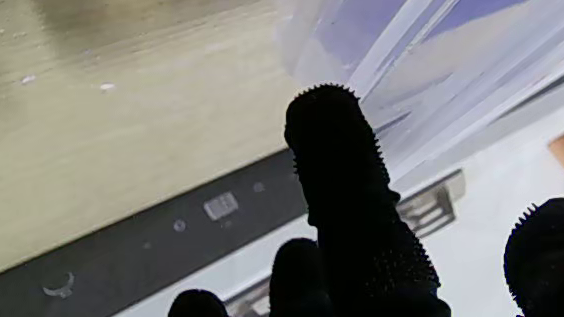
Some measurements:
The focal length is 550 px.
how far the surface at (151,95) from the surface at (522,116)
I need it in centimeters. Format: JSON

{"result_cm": 49.5}

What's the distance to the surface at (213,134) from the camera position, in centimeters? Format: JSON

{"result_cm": 36.4}

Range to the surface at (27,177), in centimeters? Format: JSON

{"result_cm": 28.5}

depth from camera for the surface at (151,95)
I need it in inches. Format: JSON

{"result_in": 10.3}

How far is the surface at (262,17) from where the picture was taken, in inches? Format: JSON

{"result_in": 9.4}

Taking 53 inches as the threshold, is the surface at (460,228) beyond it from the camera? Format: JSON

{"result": false}

